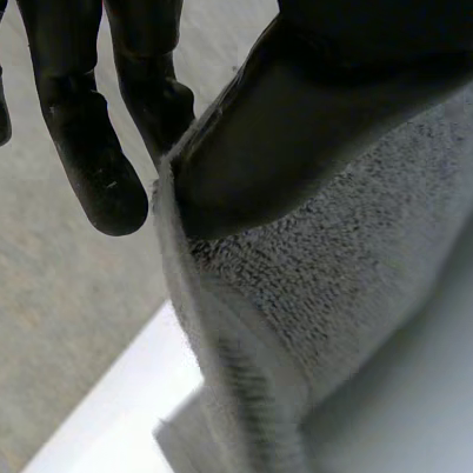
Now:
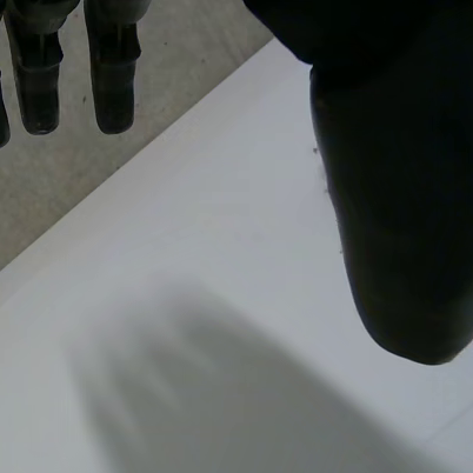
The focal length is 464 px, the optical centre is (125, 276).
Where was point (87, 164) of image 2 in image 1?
[104, 342]
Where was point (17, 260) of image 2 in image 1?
[53, 440]
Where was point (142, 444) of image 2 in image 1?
out of view
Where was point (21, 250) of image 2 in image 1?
[55, 428]
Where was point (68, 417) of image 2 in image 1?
out of view
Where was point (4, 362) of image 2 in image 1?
out of view
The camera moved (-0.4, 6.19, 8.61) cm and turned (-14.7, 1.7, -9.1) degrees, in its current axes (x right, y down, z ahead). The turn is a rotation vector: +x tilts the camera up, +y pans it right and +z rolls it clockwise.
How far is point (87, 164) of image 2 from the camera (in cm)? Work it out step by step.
Match in image 1: (104, 342)
Lens distortion: small
Corrected for the turn = (104, 342) rotated by (14.7, -1.7, 9.1) degrees = (90, 218)
Shift in y = 218 - 164 = 54 px
Pixels from centre = 218 - 276 = -58 px
Depth = (focal length * move down - pixels from centre * move ahead) / shift = (464 * 6.19 - (-58) * 8.61) / 54 = (2872.16 - (-499.38)) / 54 = 3371.54 / 54 = 62.4 cm
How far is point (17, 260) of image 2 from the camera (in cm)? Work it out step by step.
Match in image 1: (53, 440)
Lens distortion: small
Corrected for the turn = (53, 440) rotated by (14.7, -1.7, 9.1) degrees = (28, 302)
Shift in y = 302 - 260 = 42 px
Pixels from centre = 302 - 276 = 26 px
Depth = (focal length * move down - pixels from centre * move ahead) / shift = (464 * 6.19 - 26 * 8.61) / 42 = (2872.16 - 223.86) / 42 = 2648.3 / 42 = 63.1 cm
